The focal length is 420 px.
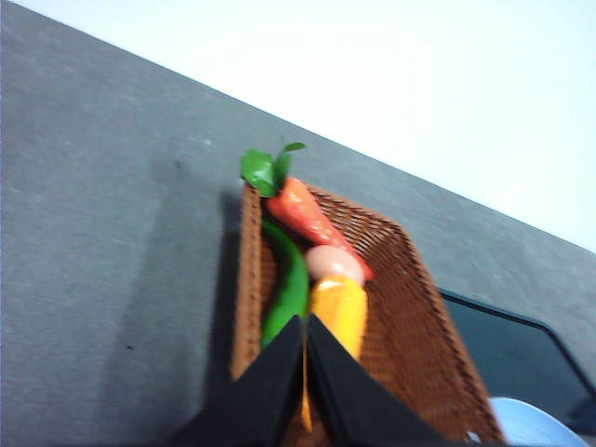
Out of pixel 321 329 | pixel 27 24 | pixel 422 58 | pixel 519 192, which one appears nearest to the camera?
pixel 321 329

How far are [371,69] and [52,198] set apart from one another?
0.568 meters

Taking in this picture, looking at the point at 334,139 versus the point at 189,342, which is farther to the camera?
the point at 334,139

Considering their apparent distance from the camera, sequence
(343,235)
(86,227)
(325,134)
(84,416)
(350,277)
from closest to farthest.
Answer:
(84,416) → (86,227) → (350,277) → (343,235) → (325,134)

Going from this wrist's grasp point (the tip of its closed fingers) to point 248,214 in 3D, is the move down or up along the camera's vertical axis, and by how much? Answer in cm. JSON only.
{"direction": "up", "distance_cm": 3.7}

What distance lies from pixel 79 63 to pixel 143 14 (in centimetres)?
14.1

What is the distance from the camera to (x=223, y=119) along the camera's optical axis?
0.640 m

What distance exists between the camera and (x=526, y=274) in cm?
73.9

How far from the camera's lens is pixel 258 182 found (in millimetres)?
388

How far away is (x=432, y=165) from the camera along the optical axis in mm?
896

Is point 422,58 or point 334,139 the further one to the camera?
point 334,139

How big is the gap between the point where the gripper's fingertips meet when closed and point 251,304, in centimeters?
15.5

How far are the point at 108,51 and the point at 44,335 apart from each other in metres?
0.510

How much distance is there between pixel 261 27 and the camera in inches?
26.40

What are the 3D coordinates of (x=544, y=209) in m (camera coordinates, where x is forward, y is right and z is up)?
(1.009, 0.568, 0.036)

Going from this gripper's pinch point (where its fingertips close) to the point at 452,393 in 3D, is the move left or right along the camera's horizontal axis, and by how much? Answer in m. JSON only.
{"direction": "right", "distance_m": 0.112}

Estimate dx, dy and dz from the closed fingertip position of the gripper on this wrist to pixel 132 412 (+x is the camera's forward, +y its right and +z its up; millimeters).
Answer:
(126, -102, -81)

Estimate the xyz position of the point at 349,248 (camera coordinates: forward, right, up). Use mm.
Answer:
(434, 46, -25)

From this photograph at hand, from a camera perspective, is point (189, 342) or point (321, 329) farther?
point (189, 342)

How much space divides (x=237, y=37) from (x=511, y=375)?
608mm

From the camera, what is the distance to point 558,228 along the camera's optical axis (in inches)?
41.36

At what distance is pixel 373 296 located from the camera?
443 millimetres

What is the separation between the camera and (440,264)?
609 mm

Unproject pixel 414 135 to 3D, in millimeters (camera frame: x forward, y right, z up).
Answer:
(843, 219, 177)

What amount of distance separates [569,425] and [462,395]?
0.717ft

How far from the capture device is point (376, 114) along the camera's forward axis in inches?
31.50

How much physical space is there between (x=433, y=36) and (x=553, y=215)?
1.872ft
